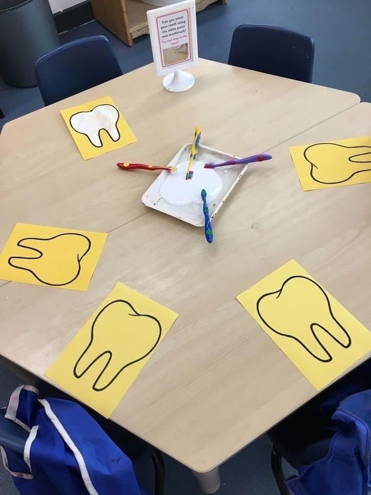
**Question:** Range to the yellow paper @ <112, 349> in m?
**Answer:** 1.16

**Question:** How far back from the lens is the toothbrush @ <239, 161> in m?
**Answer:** 1.37

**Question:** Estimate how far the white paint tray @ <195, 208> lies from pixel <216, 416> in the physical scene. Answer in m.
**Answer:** 0.42

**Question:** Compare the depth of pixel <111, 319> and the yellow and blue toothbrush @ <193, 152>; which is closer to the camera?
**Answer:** pixel <111, 319>

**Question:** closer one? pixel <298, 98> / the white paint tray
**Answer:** white paint tray

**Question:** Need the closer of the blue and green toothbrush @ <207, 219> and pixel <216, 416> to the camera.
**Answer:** pixel <216, 416>

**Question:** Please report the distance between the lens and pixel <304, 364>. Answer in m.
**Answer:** 1.12

